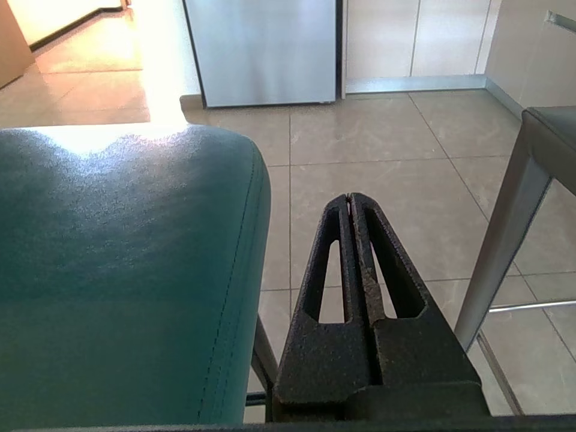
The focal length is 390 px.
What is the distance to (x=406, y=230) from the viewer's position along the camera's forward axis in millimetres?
1154

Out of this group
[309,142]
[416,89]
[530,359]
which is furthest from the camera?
[416,89]

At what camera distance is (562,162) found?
0.416 meters

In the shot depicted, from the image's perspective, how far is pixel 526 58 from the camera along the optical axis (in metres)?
1.551

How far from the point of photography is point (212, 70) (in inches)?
70.98

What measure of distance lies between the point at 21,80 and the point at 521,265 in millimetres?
2687

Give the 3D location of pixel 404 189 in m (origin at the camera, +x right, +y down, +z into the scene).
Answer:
(0.410, -0.091, 1.319)

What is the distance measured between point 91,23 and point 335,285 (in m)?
3.139

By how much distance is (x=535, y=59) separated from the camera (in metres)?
1.486

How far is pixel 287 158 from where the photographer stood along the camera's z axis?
150.5 cm

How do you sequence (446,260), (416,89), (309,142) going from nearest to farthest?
(446,260) < (309,142) < (416,89)

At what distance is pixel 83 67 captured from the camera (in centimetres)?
244.0

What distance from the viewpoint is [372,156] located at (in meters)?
1.492

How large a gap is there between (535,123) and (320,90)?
1497mm

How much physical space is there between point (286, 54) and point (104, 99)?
38.41 inches

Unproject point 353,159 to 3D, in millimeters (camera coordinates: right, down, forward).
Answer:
(255, -216, 1474)

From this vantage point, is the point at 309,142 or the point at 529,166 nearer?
the point at 529,166

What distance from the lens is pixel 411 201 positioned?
49.67 inches

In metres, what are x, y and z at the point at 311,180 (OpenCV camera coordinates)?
(0.089, -0.125, 1.381)

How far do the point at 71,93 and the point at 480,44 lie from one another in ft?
6.948

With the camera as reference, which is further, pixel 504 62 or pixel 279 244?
pixel 504 62

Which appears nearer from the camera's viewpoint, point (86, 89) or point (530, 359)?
point (530, 359)

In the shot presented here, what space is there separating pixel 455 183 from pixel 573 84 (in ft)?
1.779
